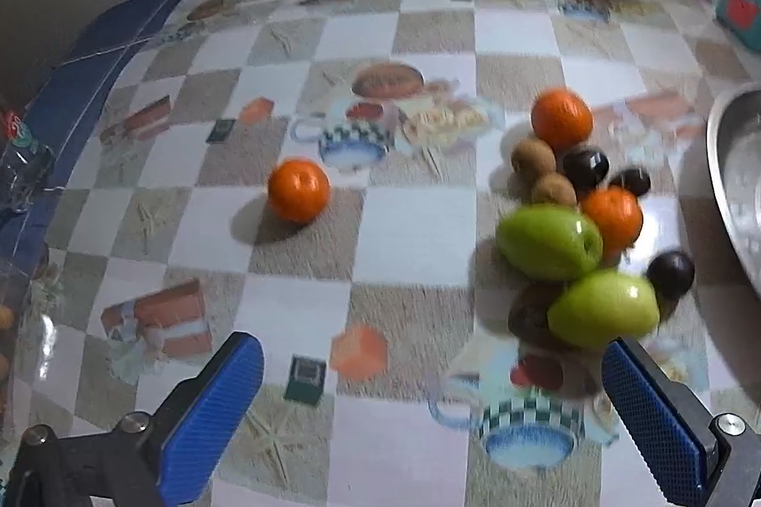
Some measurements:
Q: Supposing the image were spun a quarter turn twice, would the green fruit seen at (x=549, y=241) lie to the right or left of the orange seen at (x=298, y=187)?
A: Left.
Q: Suppose the robot wants the green fruit seen at (x=549, y=241) dead centre in its view. Should it rotate the camera right or left?
A: Right.
Q: Where should a highlight box go to cover the teal box seen at (x=752, y=10), left or right?
A: Right.
